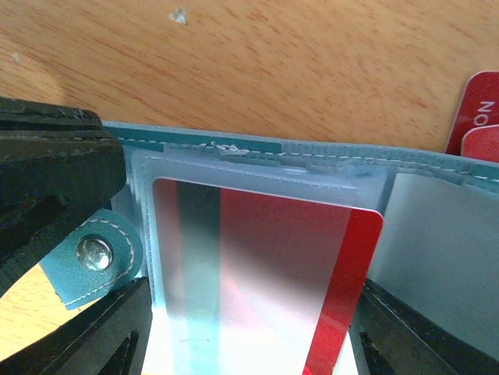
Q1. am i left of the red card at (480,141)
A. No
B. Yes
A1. B.

